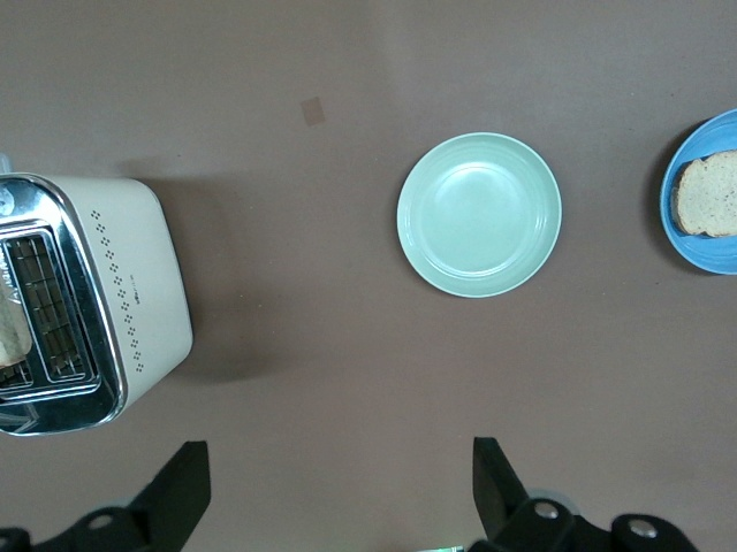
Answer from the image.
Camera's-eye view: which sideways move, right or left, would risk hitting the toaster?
left
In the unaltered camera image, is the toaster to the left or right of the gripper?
left
